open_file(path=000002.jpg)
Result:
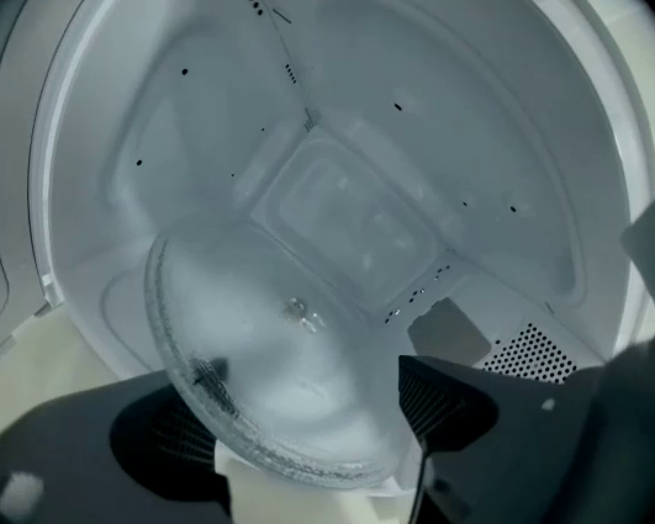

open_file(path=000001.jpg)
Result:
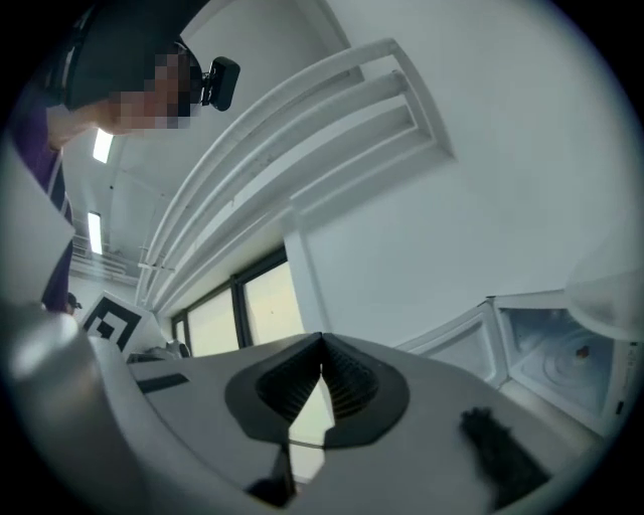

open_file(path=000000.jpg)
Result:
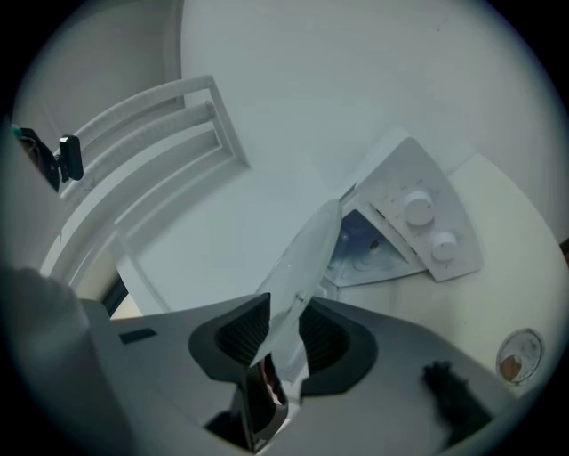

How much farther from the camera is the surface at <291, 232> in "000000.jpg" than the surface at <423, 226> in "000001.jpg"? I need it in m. 0.179m
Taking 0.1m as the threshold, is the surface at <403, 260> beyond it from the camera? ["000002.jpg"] yes
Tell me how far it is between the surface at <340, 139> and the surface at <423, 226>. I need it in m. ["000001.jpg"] roughly 0.687m
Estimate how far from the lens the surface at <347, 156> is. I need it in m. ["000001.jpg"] roughly 0.854m
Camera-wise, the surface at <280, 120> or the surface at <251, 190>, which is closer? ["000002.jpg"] the surface at <280, 120>
